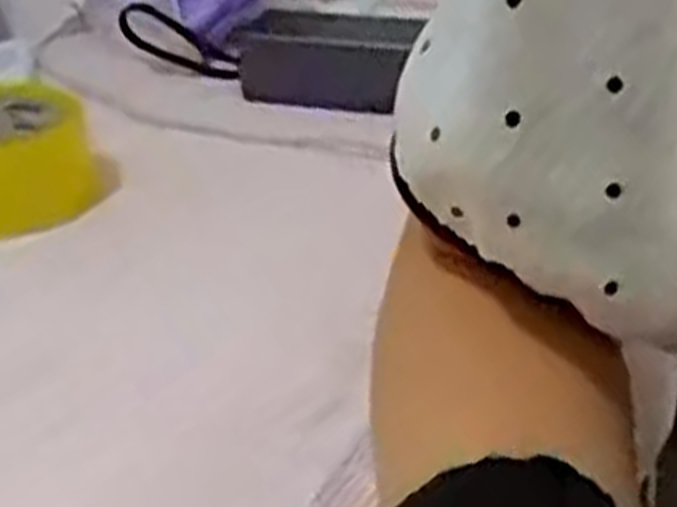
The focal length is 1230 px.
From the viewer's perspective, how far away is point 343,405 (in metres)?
0.500

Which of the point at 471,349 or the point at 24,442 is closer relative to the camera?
the point at 471,349

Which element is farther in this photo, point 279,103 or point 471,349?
point 279,103

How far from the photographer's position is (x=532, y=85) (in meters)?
0.284

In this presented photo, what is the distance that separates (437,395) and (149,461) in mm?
161

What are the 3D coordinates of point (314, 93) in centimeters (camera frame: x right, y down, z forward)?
(-1.5, -10.1, 79.5)

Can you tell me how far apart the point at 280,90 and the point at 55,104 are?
6.06 inches

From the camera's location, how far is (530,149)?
0.289 meters

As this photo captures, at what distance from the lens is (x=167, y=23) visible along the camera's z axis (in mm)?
879

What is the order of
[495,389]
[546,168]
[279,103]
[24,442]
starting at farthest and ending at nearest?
[279,103], [24,442], [495,389], [546,168]

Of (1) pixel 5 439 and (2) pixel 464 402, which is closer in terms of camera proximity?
(2) pixel 464 402

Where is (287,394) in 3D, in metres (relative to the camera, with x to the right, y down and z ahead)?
(-0.021, 0.058, 0.506)

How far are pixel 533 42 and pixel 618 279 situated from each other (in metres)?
0.061

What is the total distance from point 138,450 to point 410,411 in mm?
163

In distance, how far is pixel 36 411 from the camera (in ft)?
1.656

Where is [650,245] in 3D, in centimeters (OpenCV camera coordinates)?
(7.4, -0.2, 29.0)

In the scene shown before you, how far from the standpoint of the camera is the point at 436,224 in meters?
0.326

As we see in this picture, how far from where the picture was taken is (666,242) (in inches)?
11.31

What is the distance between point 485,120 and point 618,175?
0.110 ft

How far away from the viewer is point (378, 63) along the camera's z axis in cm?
80.8

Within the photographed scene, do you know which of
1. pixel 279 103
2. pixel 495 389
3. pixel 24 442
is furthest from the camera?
pixel 279 103

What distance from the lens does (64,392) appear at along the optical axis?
51.6 cm

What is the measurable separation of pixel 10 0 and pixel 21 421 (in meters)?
0.511
